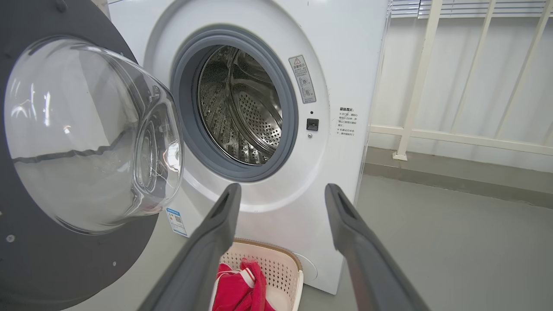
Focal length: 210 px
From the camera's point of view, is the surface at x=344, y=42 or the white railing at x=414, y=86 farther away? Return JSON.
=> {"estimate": "white railing at x=414, y=86"}
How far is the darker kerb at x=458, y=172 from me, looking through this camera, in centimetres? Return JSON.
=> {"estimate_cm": 102.8}
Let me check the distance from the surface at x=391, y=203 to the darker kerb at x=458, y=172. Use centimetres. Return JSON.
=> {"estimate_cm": 42.9}
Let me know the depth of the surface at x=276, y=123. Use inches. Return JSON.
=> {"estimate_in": 31.5}
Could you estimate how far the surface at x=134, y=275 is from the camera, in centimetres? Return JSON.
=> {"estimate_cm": 64.3}
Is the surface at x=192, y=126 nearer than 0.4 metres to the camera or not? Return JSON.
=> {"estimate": false}
